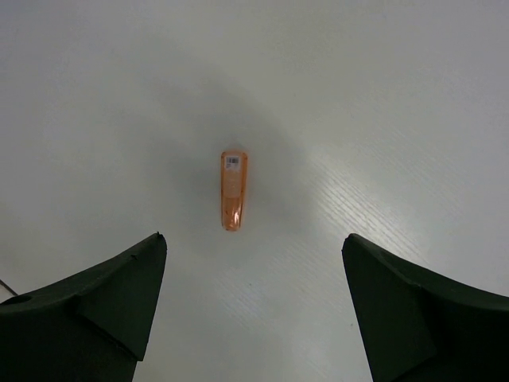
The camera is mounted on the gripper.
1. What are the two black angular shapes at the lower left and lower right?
gripper fingers
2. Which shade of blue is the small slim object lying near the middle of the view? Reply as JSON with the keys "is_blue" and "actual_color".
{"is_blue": false, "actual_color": "orange"}
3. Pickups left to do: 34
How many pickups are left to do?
34 pickups
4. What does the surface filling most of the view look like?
plain, pale grey
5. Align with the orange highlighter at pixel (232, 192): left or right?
That's left.
